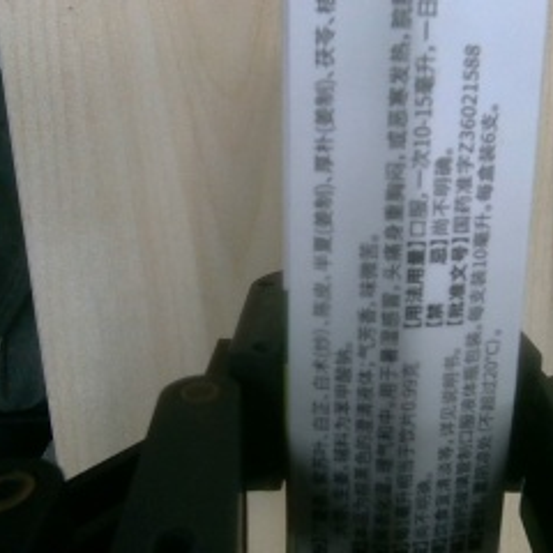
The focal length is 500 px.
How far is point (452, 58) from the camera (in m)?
0.057
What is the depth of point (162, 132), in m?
0.141
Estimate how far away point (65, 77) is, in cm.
13.7
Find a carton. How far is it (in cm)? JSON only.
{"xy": [404, 173], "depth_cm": 5.9}
